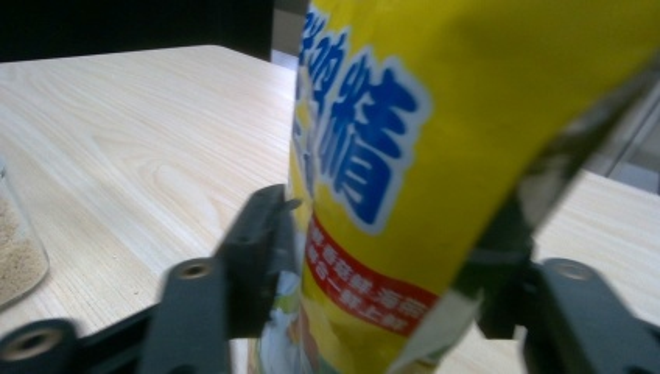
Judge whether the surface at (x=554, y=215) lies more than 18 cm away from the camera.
yes

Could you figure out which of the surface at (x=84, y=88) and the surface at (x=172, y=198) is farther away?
the surface at (x=84, y=88)

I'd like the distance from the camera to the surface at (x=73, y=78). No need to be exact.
~44 cm

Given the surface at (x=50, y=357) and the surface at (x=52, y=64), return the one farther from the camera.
the surface at (x=52, y=64)

